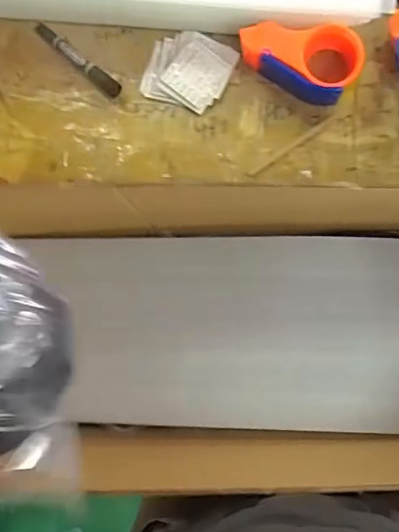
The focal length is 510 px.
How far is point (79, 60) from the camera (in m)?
0.68
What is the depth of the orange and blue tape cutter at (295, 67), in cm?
66.7
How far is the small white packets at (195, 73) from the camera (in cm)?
69.8
